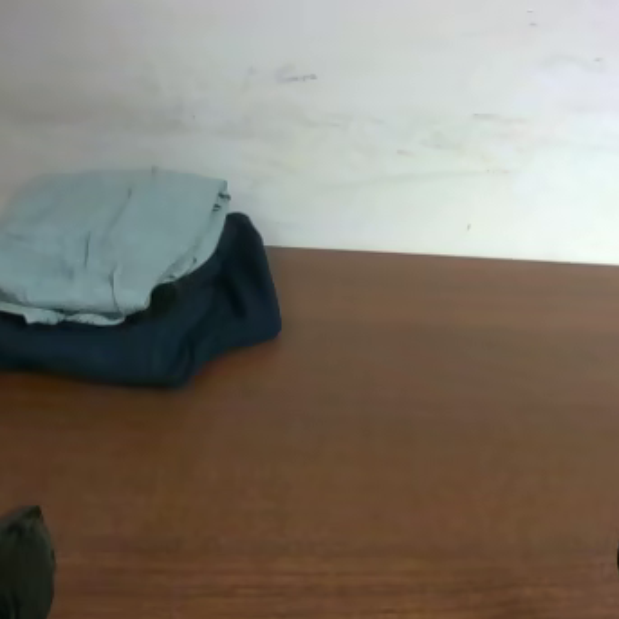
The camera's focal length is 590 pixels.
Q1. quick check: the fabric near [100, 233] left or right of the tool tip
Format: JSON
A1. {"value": "left"}

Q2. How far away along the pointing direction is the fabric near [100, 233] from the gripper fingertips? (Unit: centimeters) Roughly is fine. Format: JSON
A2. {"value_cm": 34}

